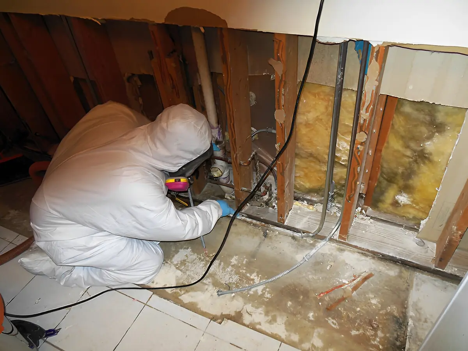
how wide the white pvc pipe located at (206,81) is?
around 5 cm
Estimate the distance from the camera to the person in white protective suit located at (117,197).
around 188 cm
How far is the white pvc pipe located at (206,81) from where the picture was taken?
around 213 cm
